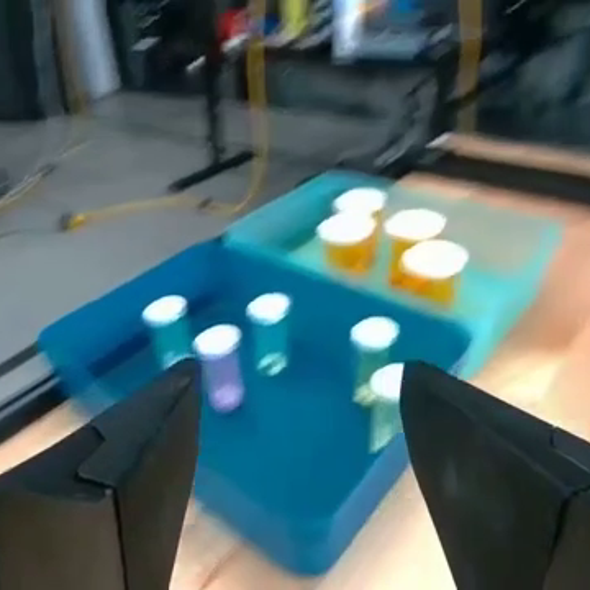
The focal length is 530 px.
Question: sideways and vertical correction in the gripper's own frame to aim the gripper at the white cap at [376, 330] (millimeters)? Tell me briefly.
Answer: You'd move 74 millimeters to the right and 89 millimeters down.

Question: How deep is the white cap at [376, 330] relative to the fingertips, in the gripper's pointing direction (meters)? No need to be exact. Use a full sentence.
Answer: The axial distance from the jaws to the white cap at [376, 330] is 0.24 meters.

